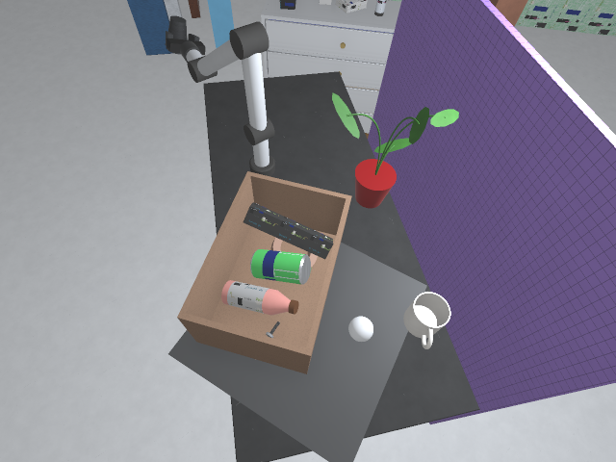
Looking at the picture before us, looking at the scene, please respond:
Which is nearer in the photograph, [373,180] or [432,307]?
[432,307]

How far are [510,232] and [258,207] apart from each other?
613 mm

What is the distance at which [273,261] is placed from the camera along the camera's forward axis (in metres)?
0.767

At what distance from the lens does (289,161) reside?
1.122 metres

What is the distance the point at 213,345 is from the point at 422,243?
87.0 centimetres

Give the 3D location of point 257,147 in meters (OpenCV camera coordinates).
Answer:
(-0.141, -0.232, 0.992)

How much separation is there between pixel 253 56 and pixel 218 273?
485 mm

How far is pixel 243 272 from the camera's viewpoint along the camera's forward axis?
35.66 inches

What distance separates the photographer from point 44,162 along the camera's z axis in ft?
7.250

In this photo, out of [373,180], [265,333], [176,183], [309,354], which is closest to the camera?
[309,354]

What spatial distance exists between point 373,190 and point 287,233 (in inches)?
10.92

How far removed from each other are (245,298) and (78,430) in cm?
123.2

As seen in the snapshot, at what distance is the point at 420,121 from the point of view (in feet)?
2.323

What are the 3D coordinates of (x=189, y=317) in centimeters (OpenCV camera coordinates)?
(-22.3, 16.2, 67.0)

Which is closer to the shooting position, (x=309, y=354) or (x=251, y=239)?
(x=309, y=354)

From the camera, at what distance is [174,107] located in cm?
253.2

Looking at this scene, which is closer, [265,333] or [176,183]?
[265,333]

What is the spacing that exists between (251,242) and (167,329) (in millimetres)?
1001

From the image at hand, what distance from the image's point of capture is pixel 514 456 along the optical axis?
4.848 ft

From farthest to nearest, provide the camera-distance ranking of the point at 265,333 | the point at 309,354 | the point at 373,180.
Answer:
the point at 373,180, the point at 265,333, the point at 309,354

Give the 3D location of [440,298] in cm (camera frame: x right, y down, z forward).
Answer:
(30.2, 15.5, 81.4)

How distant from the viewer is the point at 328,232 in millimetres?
975

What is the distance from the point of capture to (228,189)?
1052 millimetres
